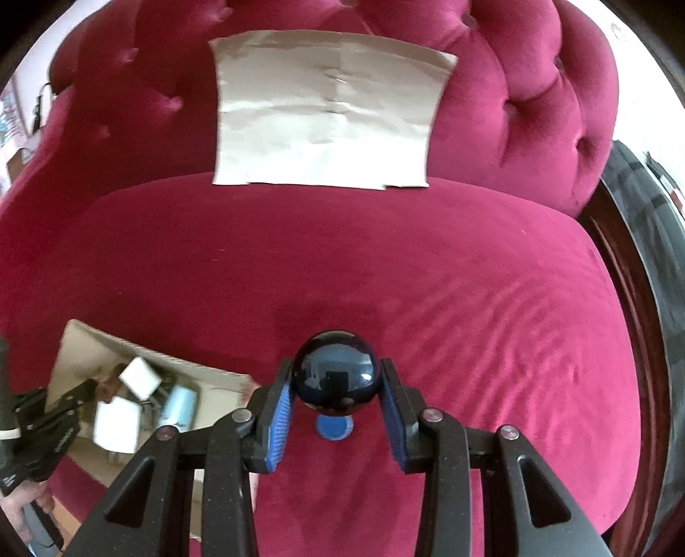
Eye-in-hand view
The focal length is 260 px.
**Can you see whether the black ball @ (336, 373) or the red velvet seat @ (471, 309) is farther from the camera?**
red velvet seat

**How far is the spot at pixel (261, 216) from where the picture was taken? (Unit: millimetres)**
302

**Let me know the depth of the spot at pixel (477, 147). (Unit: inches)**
12.6

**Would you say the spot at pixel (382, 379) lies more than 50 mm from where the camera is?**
Yes

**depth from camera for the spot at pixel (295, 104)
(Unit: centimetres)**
28.8

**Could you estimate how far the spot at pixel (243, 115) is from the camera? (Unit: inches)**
11.5

